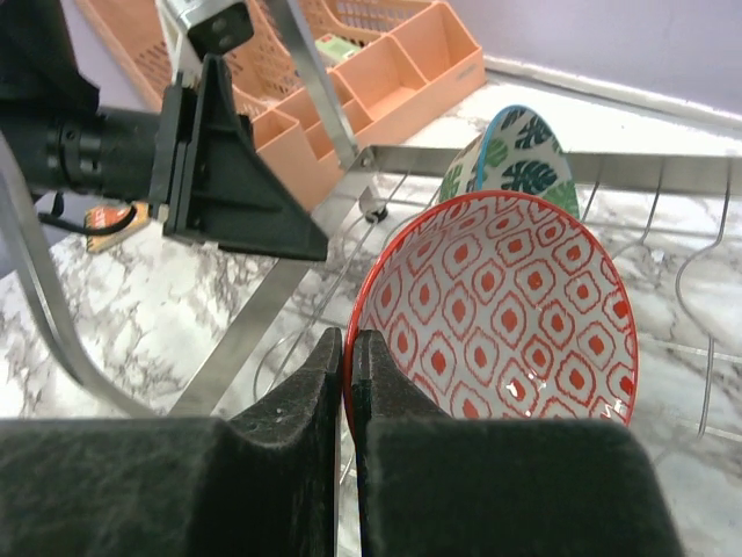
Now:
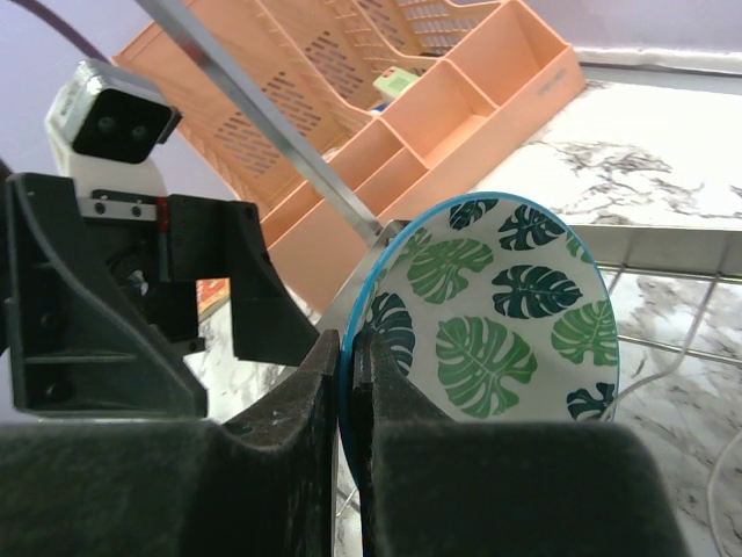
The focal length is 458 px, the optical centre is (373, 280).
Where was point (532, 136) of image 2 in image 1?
[448, 111]
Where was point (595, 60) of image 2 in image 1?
[489, 66]
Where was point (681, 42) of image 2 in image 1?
[549, 63]
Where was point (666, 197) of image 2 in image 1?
hidden
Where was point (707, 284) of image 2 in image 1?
hidden
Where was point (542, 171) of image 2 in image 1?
[459, 135]
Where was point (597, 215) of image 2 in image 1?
hidden
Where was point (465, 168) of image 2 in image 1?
[400, 126]
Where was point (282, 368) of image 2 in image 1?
[233, 277]
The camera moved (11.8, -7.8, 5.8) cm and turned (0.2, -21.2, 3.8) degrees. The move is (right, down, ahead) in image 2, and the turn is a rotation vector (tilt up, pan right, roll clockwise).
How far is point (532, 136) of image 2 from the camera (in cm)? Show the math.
Match in image 1: (448, 111)
Lens distortion: small
Corrected for the turn = (448, 111) rotated by (-0.2, 21.2, -3.8) degrees = (628, 78)
Disparity in x = 628 - 532 = 96 px
Pixels from centre = 628 - 373 = 255 px
Depth = (focal length * move right - pixels from centre * move ahead) / disparity = (458 * 11.8 - 255 * 5.8) / 96 = (5404.4 - 1479) / 96 = 3925.4 / 96 = 40.9 cm
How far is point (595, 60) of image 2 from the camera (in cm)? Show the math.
Match in image 1: (489, 66)
Lens distortion: small
Corrected for the turn = (489, 66) rotated by (-0.2, 21.2, -3.8) degrees = (679, 15)
Disparity in x = 679 - 595 = 84 px
Pixels from centre = 679 - 373 = 306 px
Depth = (focal length * move right - pixels from centre * move ahead) / disparity = (458 * 11.8 - 306 * 5.8) / 84 = (5404.4 - 1774.8) / 84 = 3629.6 / 84 = 43.2 cm
